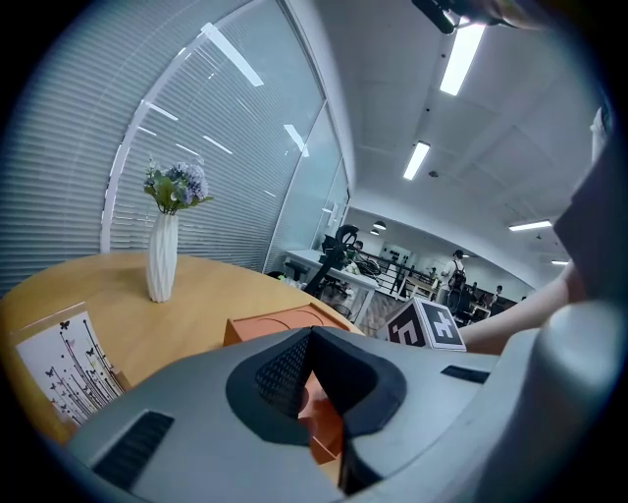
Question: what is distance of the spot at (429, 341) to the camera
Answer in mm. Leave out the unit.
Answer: 107

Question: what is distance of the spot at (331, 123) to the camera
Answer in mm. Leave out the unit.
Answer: 1499

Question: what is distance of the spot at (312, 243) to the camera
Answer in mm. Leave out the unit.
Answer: 2419

